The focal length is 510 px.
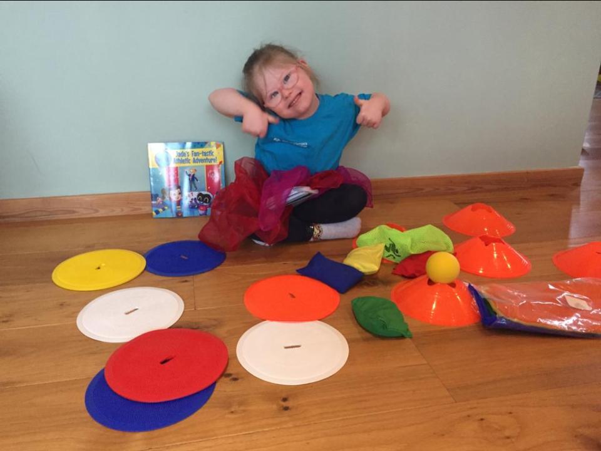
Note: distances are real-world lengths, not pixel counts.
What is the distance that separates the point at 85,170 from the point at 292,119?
536mm

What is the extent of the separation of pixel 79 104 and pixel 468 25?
0.99m

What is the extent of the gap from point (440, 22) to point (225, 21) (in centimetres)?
54

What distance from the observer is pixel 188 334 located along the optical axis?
31.8 inches

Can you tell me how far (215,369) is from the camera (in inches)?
28.7

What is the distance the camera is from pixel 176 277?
1005 mm

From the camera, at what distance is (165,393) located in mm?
682

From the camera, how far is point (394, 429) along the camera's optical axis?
0.64 meters

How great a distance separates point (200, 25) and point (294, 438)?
95 centimetres

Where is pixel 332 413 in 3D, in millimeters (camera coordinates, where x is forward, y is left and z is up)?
(663, -42, -244)

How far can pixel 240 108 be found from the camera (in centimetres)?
117

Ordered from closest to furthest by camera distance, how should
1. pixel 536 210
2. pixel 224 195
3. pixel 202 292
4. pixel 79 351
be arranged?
pixel 79 351 → pixel 202 292 → pixel 224 195 → pixel 536 210

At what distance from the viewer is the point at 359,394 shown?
695 mm

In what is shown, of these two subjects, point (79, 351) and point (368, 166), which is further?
point (368, 166)

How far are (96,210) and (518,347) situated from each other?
3.39 ft

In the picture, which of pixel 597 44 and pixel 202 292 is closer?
pixel 202 292

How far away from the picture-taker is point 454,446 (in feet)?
2.02

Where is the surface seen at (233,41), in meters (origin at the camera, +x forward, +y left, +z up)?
(1.22, 0.16, 0.44)

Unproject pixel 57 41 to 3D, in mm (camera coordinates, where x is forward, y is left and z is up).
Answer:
(1158, 552, 417)

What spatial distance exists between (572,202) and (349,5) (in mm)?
814

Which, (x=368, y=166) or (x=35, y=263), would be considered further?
(x=368, y=166)

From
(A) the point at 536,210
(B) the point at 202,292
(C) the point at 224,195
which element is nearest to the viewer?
(B) the point at 202,292

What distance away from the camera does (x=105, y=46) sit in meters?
1.18
